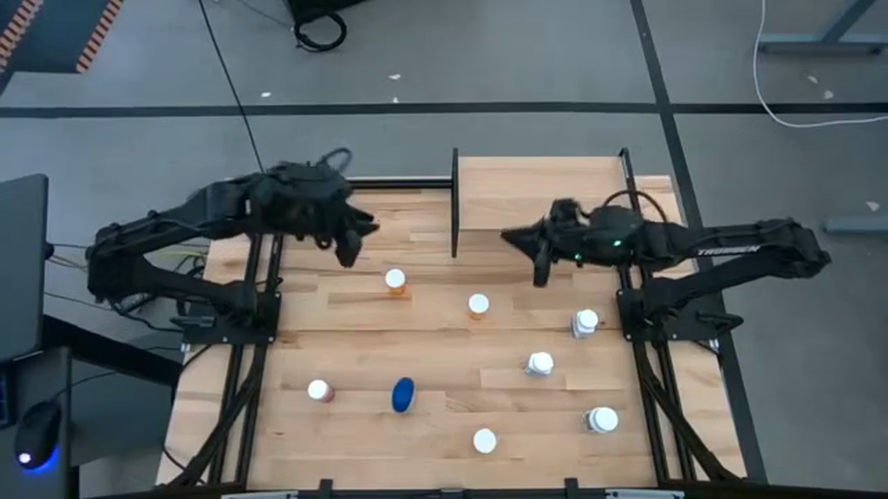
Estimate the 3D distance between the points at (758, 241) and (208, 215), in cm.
81.1
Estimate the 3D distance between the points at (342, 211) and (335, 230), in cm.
6.3
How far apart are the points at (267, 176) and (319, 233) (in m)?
0.146
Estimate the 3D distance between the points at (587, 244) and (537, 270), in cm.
9.9
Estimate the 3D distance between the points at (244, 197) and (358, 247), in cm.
17.6
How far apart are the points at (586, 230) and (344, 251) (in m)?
0.395
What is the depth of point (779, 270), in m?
0.732
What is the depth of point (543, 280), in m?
0.706
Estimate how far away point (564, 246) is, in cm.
73.4
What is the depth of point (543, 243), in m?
0.755
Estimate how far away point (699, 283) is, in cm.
84.9
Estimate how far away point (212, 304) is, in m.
0.864
